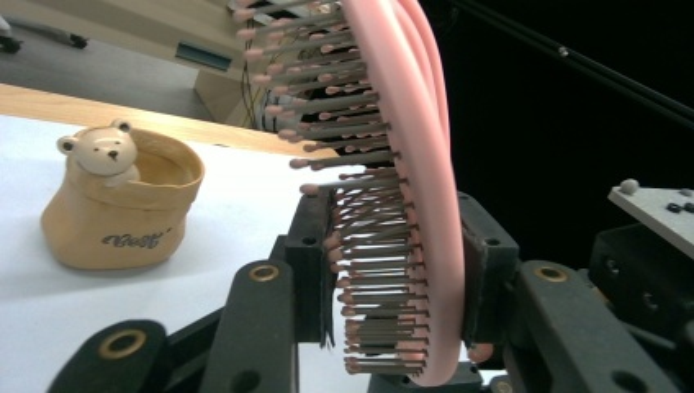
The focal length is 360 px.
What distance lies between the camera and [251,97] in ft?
5.365

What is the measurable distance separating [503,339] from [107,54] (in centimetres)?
230.4

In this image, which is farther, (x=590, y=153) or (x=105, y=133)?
(x=590, y=153)

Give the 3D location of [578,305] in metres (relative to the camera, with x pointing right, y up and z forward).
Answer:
(0.041, -0.019, 0.062)

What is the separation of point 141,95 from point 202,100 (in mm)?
338

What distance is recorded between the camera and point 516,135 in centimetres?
115.0

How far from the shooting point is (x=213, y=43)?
140.9 cm

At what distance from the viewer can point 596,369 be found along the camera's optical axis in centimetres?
4.9

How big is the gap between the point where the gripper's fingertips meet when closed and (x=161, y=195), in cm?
16.6

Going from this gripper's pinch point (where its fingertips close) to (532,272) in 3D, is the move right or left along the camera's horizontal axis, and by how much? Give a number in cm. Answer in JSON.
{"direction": "right", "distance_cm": 2.8}

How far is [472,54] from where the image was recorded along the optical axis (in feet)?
4.176

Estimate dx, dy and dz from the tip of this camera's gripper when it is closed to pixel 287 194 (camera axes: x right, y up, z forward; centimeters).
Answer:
(-8.4, 1.1, 32.4)

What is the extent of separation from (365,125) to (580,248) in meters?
1.165

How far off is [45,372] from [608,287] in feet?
0.904

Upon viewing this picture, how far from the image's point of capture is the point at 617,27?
0.947 metres

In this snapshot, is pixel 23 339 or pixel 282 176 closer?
pixel 23 339

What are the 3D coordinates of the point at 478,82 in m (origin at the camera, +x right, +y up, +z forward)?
(0.464, 0.405, 1.254)

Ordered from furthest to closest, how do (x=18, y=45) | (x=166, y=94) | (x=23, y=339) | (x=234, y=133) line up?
(x=166, y=94)
(x=18, y=45)
(x=234, y=133)
(x=23, y=339)

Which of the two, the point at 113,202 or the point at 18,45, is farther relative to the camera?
the point at 18,45

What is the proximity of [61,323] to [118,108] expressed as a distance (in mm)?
317

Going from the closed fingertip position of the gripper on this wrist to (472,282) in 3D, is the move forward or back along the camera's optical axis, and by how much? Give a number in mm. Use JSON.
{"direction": "back", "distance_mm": 34}

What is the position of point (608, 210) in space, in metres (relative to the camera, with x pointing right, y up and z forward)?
(0.720, -0.037, 0.975)

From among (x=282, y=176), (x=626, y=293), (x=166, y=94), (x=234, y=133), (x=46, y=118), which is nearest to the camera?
(x=626, y=293)

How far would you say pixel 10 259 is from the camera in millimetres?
215

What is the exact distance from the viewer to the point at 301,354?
0.875 feet

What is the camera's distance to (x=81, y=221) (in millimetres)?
212

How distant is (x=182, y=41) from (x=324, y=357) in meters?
1.425
